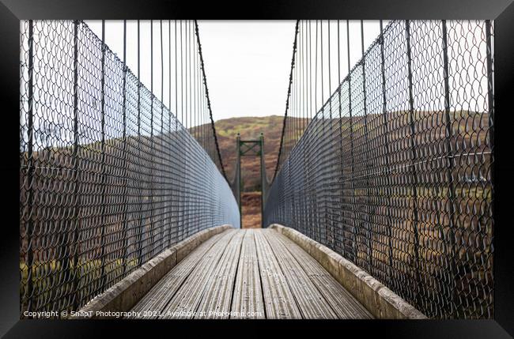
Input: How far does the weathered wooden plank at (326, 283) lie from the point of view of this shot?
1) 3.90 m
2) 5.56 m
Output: 1)
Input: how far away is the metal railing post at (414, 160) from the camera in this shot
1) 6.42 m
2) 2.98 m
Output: 2)
